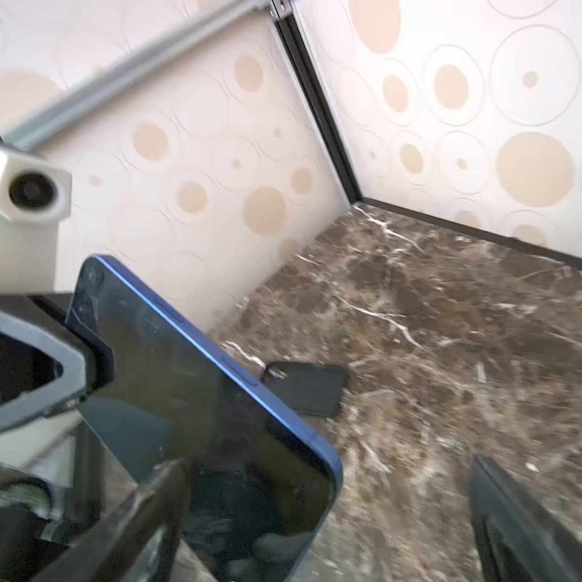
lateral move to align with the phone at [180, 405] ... 6.0 cm left
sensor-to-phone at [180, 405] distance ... 13.5 cm
